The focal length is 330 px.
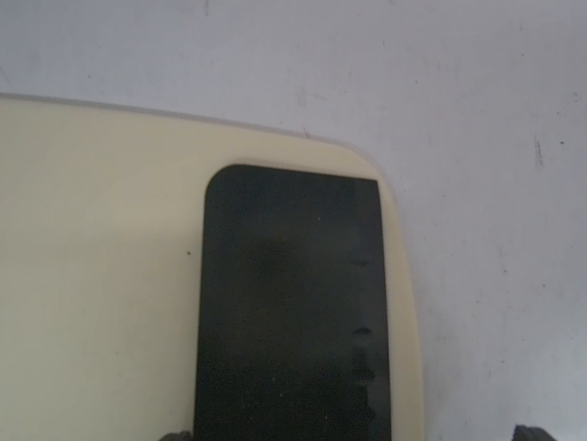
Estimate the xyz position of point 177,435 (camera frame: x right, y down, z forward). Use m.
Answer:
(-0.033, 0.058, 0.093)

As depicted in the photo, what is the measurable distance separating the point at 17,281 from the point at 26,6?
7.9cm

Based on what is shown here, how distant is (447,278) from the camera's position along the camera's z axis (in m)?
0.12

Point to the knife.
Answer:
(287, 329)

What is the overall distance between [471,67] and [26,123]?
0.15 metres

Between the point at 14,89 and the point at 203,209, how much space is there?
67mm

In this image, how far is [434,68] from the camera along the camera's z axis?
0.13 m

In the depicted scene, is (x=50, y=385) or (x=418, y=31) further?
(x=418, y=31)

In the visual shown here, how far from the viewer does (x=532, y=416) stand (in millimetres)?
114

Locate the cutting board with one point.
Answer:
(13,277)

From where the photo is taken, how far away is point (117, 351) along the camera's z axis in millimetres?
102

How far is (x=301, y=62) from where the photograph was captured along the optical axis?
121 mm

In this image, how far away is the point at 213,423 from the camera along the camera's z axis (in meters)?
0.09

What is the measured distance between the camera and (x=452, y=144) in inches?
4.85

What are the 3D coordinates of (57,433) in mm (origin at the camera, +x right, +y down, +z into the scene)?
(-70, 59, 98)

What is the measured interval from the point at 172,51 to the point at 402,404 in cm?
13.5

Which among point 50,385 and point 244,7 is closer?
point 50,385

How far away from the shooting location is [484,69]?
0.422 feet
